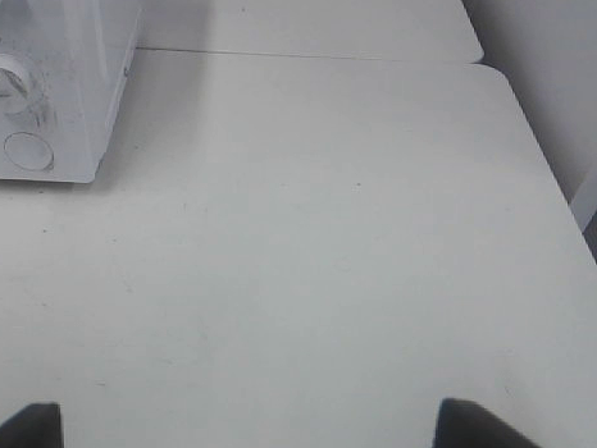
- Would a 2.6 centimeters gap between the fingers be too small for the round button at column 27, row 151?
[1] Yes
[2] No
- 1
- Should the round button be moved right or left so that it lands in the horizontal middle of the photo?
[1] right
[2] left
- 1
